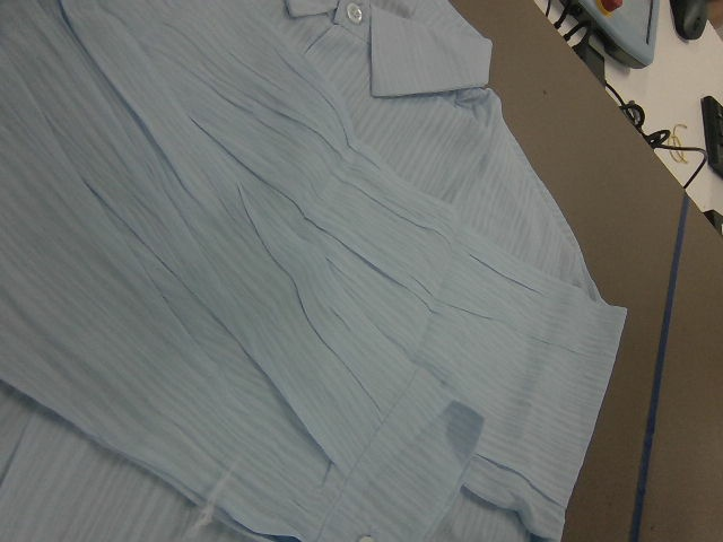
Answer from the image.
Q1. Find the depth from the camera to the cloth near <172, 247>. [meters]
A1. 0.229 m.

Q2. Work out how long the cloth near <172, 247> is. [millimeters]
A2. 352 mm.

